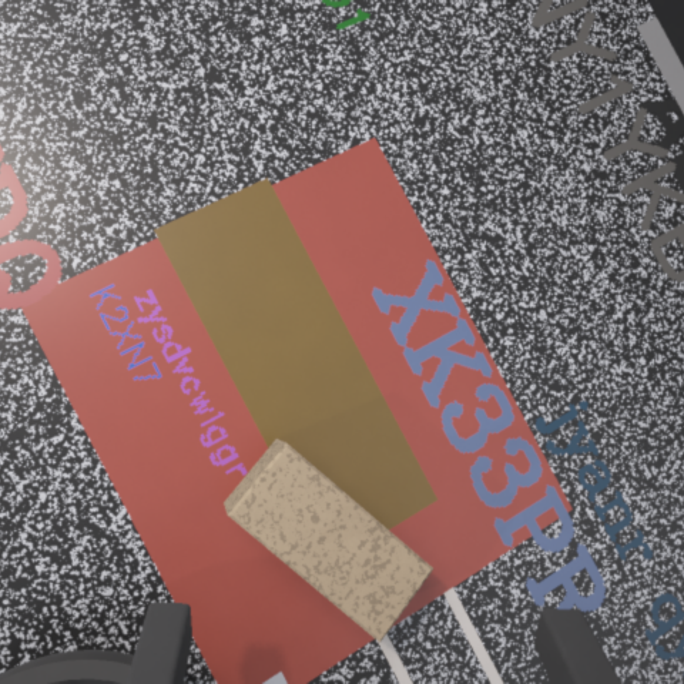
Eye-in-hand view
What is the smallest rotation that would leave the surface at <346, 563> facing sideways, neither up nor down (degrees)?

90

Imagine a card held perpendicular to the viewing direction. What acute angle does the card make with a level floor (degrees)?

15

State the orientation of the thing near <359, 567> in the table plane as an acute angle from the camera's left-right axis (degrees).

40

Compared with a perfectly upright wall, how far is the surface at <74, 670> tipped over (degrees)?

90

